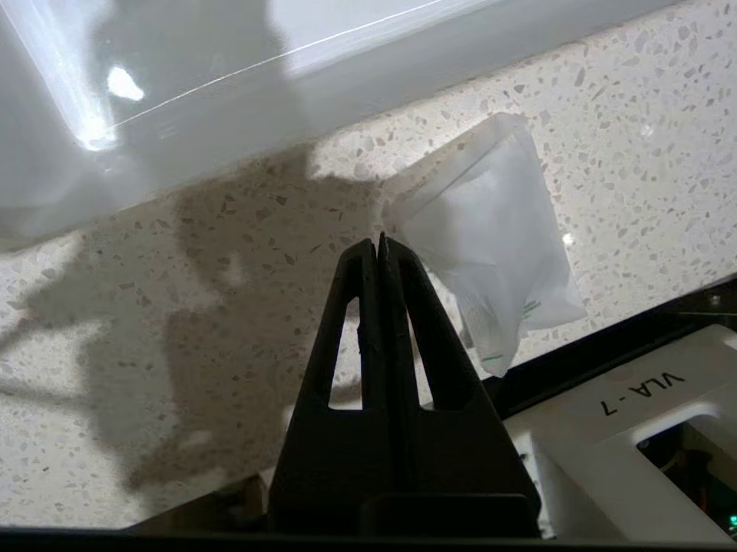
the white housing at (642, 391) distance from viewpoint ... 35.6 centimeters
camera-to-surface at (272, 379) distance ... 20.1 centimeters
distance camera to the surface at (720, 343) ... 37.0 centimeters
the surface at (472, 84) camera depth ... 17.8 centimeters
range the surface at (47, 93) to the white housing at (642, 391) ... 40.5 centimeters
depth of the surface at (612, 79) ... 19.2 centimeters
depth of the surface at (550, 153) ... 19.7 centimeters
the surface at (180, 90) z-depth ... 26.0 centimeters
